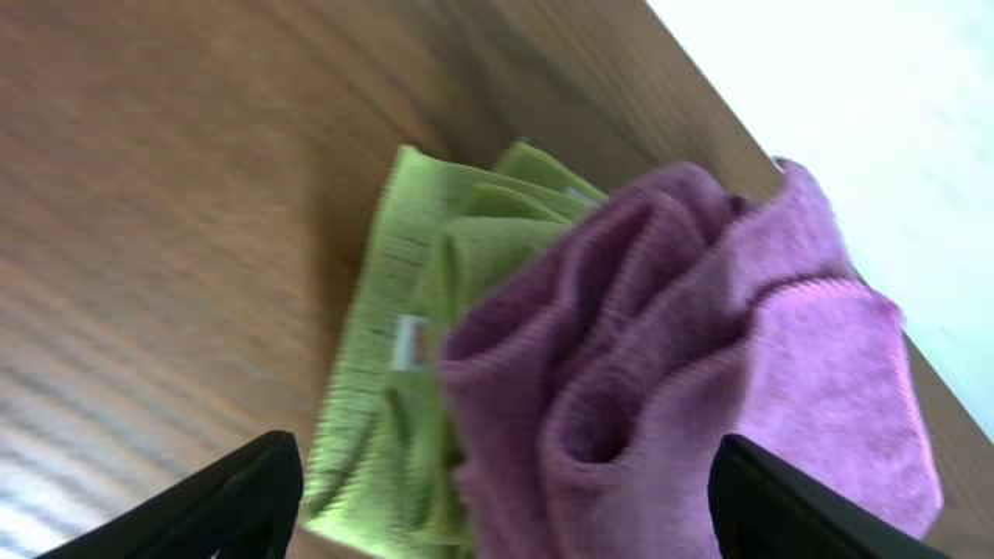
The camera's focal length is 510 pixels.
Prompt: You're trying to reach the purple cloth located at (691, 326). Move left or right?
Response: right

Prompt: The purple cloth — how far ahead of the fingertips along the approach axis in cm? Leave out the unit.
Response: 4.6

